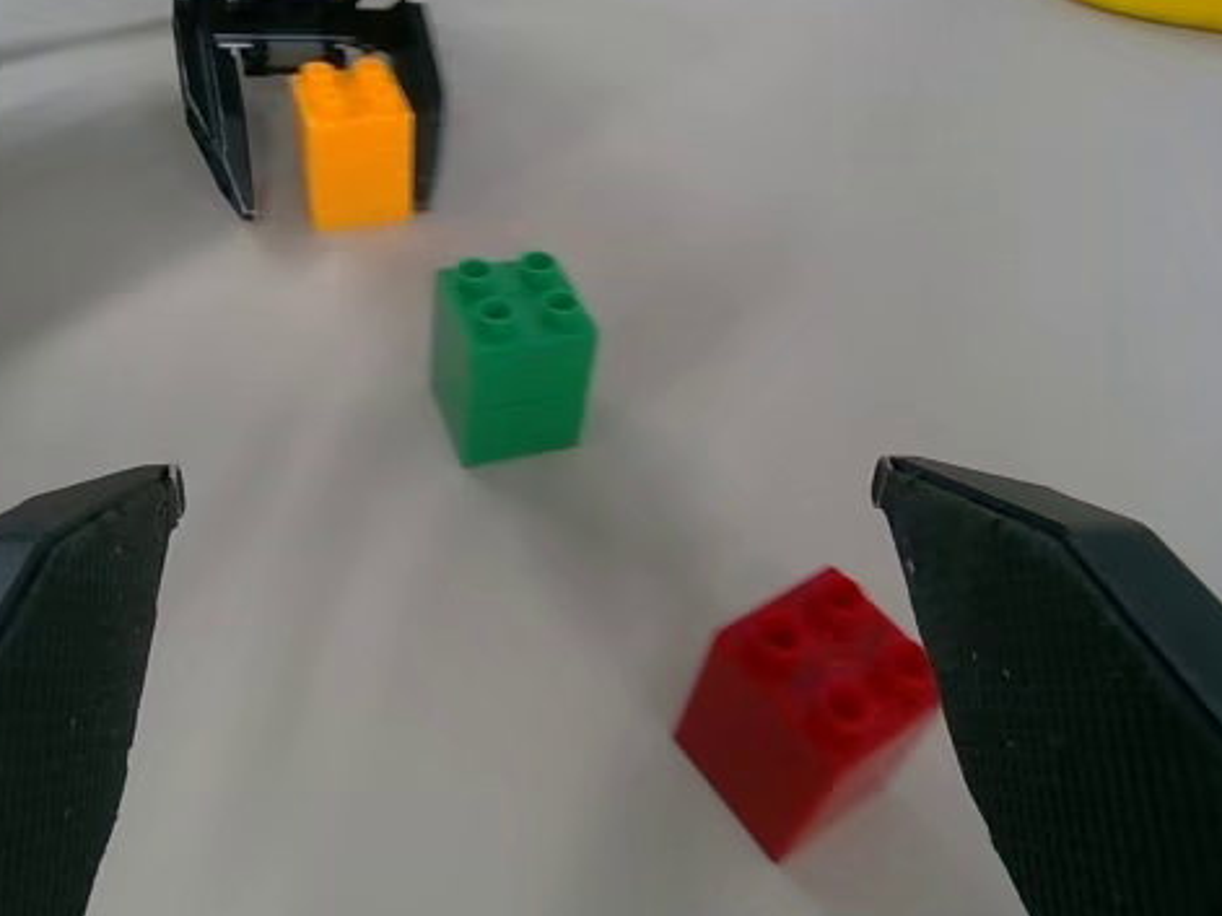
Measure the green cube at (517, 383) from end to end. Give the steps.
Physical span: about 4.7 cm
Edges: (503, 263), (526, 451)
Apparent span = sqrt((526 - 503)^2 + (451 - 263)^2) = 189 px
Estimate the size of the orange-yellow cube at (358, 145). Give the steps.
Physical span: about 4.8 cm
Edges: (349, 68), (369, 226)
Apparent span = sqrt((369 - 349)^2 + (226 - 68)^2) = 159 px
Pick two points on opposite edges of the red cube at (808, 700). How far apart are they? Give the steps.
Physical span: about 4.7 cm
Edges: (708, 780), (897, 629)
Apparent span = sqrt((897 - 708)^2 + (780 - 629)^2) = 242 px
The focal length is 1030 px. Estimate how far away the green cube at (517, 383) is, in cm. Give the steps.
Depth = focal length * physical span / apparent span = 1030 * 4.7 / 189 = 25.6 cm
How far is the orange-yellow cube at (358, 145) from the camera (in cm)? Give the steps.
Depth = focal length * physical span / apparent span = 1030 * 4.8 / 159 = 31.1 cm
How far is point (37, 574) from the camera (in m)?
0.072
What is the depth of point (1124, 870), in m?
0.066
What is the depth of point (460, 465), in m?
0.260
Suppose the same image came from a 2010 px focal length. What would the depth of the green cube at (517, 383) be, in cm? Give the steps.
Depth = focal length * physical span / apparent span = 2010 * 4.7 / 189 = 50.0 cm
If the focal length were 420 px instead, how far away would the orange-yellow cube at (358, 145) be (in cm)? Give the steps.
Depth = focal length * physical span / apparent span = 420 * 4.8 / 159 = 12.7 cm
